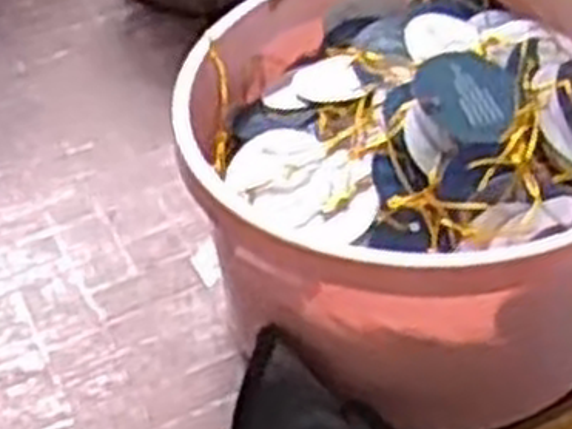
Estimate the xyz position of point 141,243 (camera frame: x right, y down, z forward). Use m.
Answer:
(-0.082, 0.016, 0.683)

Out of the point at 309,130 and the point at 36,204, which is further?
the point at 36,204

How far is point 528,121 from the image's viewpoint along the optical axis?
52.2 centimetres

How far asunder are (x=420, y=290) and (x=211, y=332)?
16.9 centimetres

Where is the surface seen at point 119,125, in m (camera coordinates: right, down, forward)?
(-0.105, -0.056, 0.762)

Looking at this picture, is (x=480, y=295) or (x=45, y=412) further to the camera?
(x=45, y=412)

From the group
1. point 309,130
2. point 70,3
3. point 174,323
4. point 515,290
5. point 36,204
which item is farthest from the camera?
point 70,3

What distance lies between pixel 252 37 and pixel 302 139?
78 mm

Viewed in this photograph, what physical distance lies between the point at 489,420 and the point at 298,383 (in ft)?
0.309

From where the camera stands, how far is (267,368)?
521 mm

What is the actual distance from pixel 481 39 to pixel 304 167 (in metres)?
0.104

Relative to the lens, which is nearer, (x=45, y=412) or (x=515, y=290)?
(x=515, y=290)

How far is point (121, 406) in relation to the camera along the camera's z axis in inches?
23.48

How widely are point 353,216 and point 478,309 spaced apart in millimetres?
68

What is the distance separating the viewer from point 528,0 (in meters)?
0.603

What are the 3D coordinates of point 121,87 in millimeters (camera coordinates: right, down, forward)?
(-108, -83, 791)

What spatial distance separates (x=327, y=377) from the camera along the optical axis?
53.5 cm

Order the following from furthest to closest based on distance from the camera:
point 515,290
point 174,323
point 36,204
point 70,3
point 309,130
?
point 70,3 → point 36,204 → point 174,323 → point 309,130 → point 515,290

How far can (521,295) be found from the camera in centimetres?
48.7

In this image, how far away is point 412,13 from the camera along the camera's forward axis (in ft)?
1.979

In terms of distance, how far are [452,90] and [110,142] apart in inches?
11.29

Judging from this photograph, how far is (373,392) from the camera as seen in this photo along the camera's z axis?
0.531m

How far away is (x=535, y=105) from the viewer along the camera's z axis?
1.738ft
